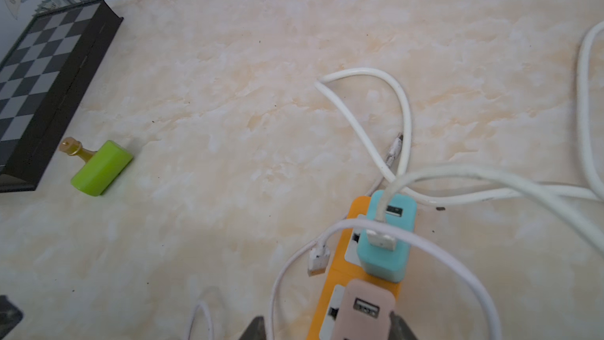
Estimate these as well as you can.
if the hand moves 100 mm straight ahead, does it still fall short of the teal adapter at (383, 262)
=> No.
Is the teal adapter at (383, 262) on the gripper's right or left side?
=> Right.
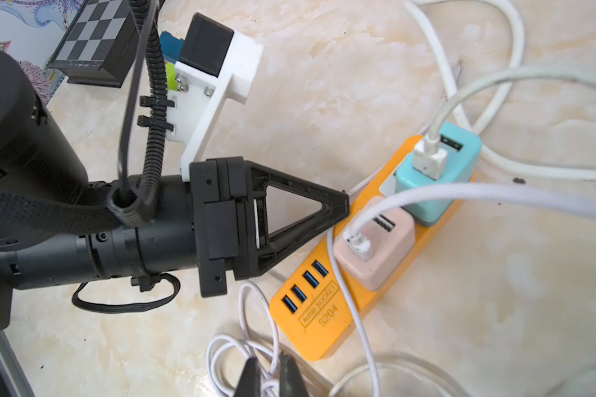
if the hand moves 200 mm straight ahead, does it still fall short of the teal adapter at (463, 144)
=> No.
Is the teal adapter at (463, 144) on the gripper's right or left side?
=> Right.
